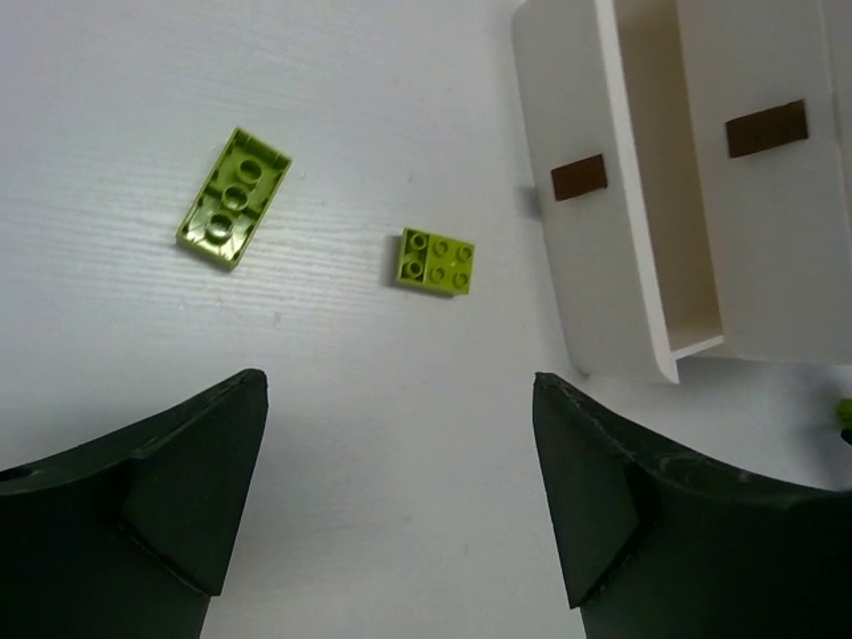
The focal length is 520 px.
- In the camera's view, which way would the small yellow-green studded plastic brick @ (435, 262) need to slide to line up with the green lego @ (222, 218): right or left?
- Left.
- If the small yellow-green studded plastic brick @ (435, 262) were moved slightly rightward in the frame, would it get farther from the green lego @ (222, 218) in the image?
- Yes.
